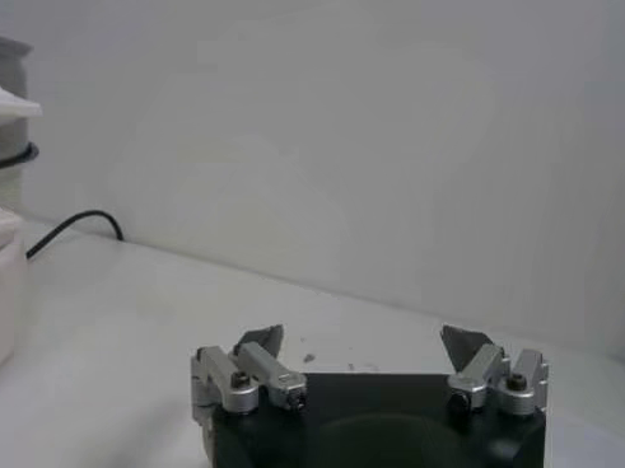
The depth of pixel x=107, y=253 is 21 in.
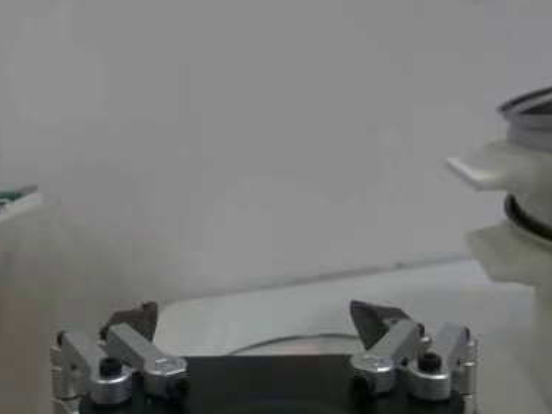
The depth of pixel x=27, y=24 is 26 in.
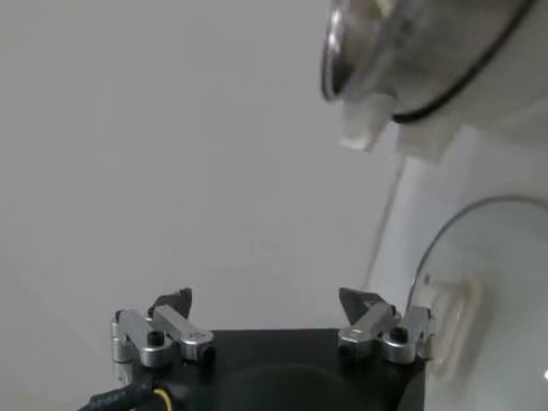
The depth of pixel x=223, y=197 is 26 in.
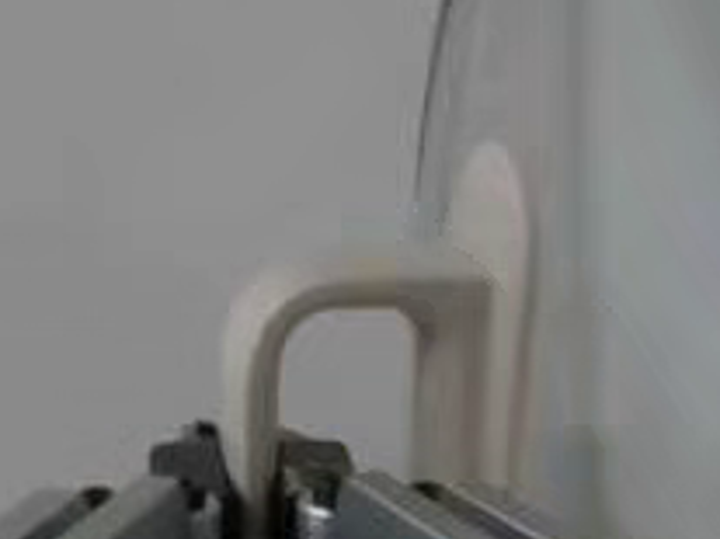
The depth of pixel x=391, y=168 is 21 in.
